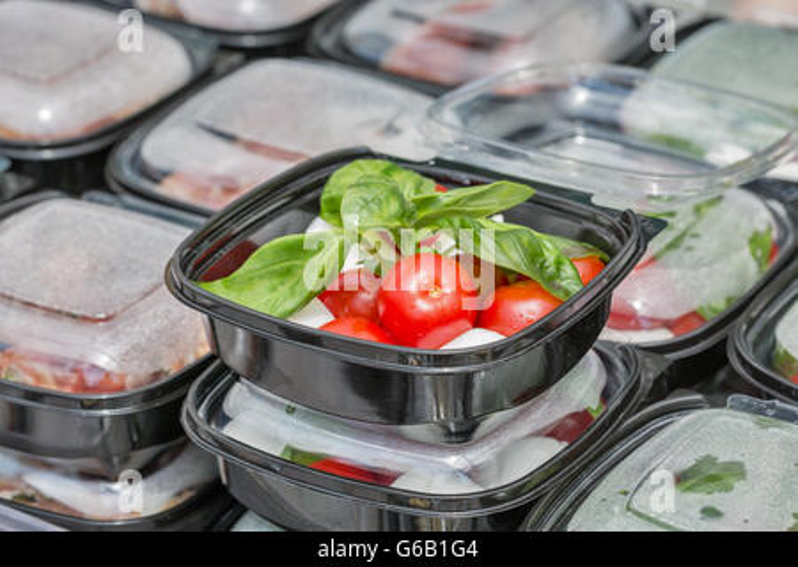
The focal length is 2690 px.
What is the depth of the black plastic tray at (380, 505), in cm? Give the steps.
Edge pixels: (182, 415), (647, 392)
True size ≈ 14.8 cm
Apparent size = √((647 - 182)² + (415 - 392)²) = 466 px
Depth = focal length · true size / apparent size = 2690 · 14.8 / 466 = 85.4 cm
